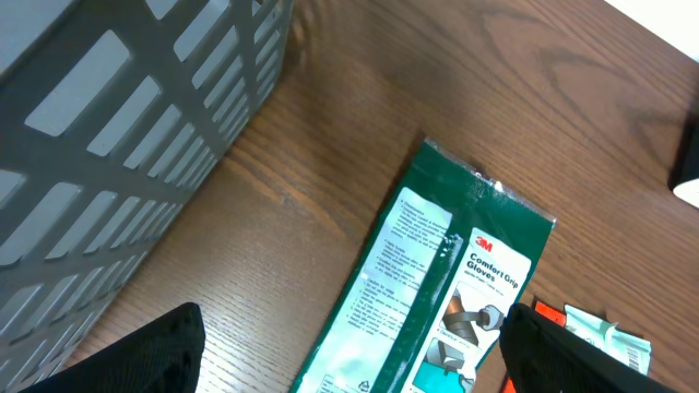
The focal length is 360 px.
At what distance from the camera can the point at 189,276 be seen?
0.272 metres

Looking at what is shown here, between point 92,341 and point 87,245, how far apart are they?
0.180 m

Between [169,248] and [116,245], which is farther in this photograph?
[169,248]

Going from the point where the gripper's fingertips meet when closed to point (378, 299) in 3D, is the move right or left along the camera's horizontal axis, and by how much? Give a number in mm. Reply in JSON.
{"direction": "right", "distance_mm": 21}

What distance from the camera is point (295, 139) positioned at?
0.299 meters

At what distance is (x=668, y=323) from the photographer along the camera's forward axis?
13.27 inches

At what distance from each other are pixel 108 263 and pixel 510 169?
1.032 feet

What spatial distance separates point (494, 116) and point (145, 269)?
32.5cm

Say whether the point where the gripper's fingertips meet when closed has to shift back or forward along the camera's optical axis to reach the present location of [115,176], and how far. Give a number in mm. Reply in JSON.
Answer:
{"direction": "forward", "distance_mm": 19}

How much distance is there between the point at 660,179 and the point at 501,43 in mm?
213

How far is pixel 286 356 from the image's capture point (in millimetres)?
277

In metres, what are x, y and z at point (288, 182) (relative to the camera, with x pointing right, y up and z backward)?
(-0.053, 0.012, -0.294)

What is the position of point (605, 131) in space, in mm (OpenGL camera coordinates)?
(254, 66, -353)

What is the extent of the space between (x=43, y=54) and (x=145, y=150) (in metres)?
0.061

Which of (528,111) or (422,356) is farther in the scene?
(528,111)

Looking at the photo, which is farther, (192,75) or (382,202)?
(382,202)

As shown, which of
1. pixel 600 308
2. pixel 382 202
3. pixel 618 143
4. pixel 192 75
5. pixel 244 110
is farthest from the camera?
pixel 618 143

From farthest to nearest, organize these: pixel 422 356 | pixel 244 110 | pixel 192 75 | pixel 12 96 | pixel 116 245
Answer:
1. pixel 422 356
2. pixel 244 110
3. pixel 116 245
4. pixel 192 75
5. pixel 12 96

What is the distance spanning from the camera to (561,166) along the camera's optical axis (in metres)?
0.339

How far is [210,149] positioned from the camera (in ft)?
0.654

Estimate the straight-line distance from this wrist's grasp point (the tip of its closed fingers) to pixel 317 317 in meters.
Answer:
0.201

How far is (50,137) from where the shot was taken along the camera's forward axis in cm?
7.7

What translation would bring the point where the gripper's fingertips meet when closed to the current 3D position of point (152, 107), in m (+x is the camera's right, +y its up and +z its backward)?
(-0.061, 0.061, -0.013)

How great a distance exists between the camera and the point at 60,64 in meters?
0.069

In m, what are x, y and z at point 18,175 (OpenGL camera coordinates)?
(-0.072, 0.005, -0.075)

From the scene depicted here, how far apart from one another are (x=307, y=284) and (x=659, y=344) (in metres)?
0.337

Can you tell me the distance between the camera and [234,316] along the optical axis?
0.899ft
